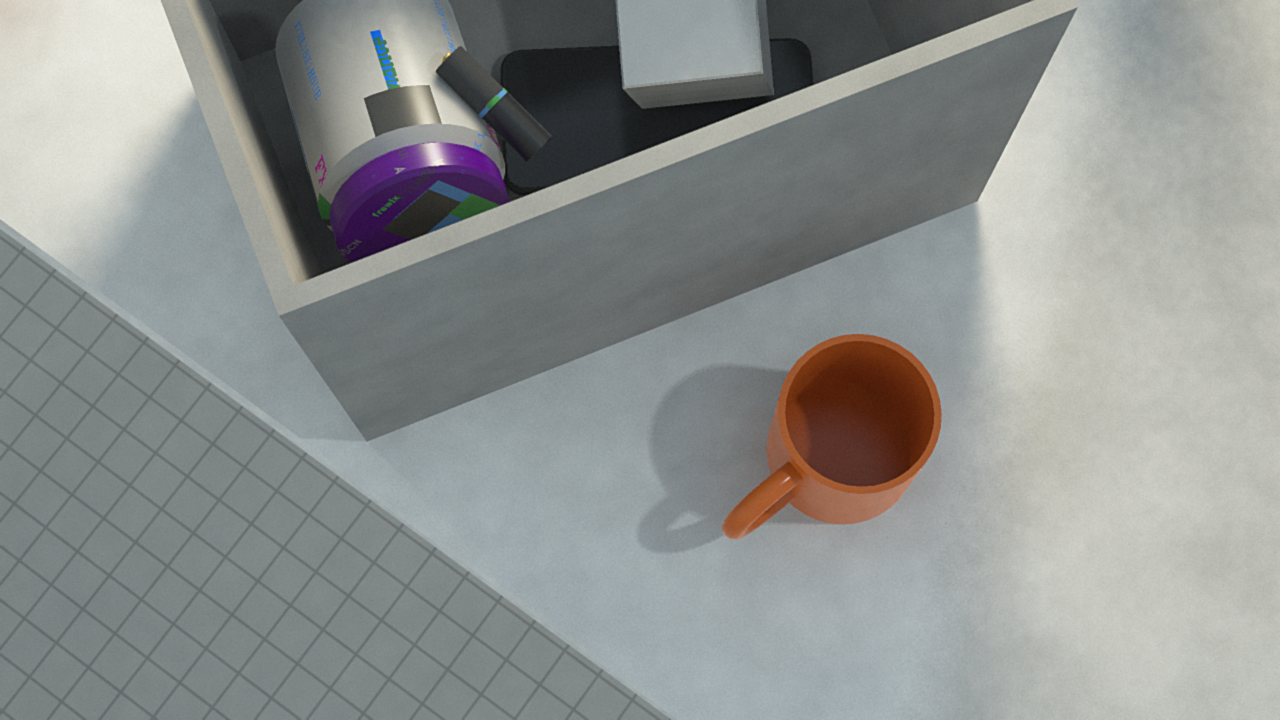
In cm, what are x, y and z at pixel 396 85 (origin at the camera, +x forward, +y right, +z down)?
(76.6, -9.3, -10.5)

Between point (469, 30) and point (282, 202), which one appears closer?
point (282, 202)

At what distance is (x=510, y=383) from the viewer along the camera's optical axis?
0.90 meters

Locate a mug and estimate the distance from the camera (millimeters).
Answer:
(845,434), 890 millimeters

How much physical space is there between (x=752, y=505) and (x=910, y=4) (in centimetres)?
23.4

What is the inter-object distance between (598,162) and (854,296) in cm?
13.2

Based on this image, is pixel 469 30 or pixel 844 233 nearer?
pixel 844 233

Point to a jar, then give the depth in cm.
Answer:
(385,121), 75.7 cm

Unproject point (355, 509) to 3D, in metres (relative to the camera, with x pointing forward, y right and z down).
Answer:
(1.659, -0.236, 0.124)

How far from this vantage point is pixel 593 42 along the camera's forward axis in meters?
0.94

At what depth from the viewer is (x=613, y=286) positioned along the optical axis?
0.81 meters

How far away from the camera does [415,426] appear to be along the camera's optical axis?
89.6cm

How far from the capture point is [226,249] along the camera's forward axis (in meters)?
0.92

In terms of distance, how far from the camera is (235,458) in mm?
1670

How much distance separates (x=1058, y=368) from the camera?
35.48 inches

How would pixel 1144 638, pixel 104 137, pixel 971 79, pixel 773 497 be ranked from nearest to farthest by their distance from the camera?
pixel 971 79
pixel 773 497
pixel 1144 638
pixel 104 137

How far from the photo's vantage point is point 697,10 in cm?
85.5

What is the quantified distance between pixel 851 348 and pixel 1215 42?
0.834 ft

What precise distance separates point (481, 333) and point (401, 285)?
102 mm
